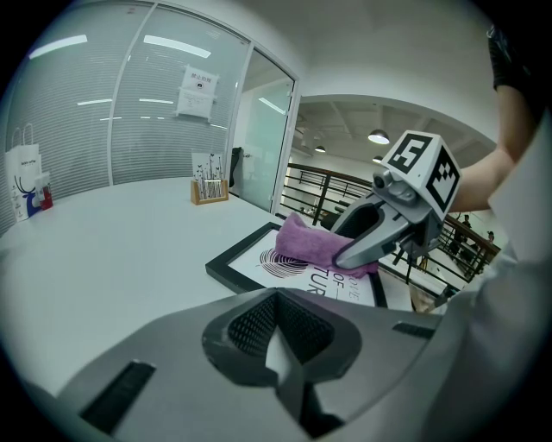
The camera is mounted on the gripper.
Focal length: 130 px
Q1. i need the depth for pixel 178,164
Roughly is fine.
A1. 100 cm

Q2. i need the depth for pixel 275,120
Roughly is fine.
A2. 186 cm

Q3. i need the depth for pixel 386,252
Roughly is fine.
A3. 12 cm

Q4. i need the depth for pixel 329,117
Roughly is fine.
A4. 297 cm

Q5. i need the depth for pixel 273,209
Roughly is fine.
A5. 233 cm

Q6. i need the depth for pixel 336,135
Roughly is fine.
A6. 321 cm

Q7. Depth to pixel 291,242, please. Roughly is fine.
A7. 17 cm

